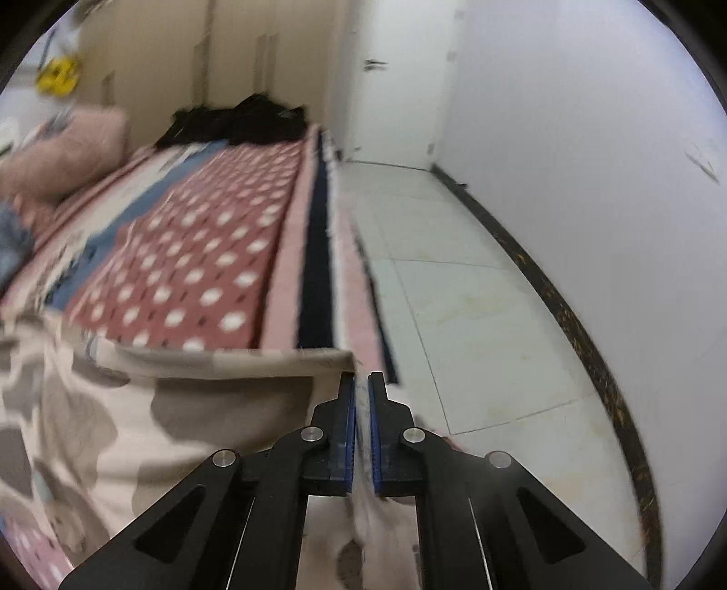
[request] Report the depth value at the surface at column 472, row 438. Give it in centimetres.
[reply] 70.0 cm
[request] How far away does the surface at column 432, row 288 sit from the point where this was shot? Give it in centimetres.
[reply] 116.5 cm
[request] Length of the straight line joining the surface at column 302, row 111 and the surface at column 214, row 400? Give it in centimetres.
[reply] 97.3 cm
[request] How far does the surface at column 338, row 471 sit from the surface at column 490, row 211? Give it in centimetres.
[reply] 196.2 cm
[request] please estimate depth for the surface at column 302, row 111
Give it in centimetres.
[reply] 78.0 cm
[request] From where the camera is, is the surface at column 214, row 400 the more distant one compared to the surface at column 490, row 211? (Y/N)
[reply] N
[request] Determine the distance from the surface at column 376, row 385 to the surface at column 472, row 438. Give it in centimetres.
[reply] 75.7 cm
